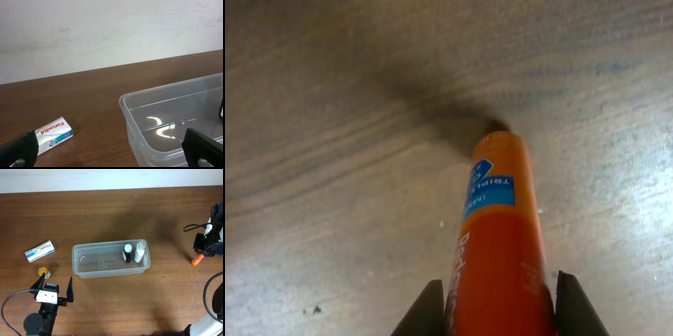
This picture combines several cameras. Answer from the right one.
Given the surface at <538, 57> and the orange tube at <498, 269>, the farther one from the lens is the surface at <538, 57>.
As for the surface at <280, 122> and the surface at <562, 305>, the farther away is the surface at <280, 122>.
Subtracting the depth of the surface at <576, 13> from that of the surface at <408, 138> gives 2.9 cm.
From the viewpoint of this photo, the surface at <454, 131> is 18.5 cm away.
The actual distance between the surface at <408, 138> and the surface at <576, 13> is close to 9.9 cm.
From the lens, the surface at <466, 93> is about 17.7 cm away.
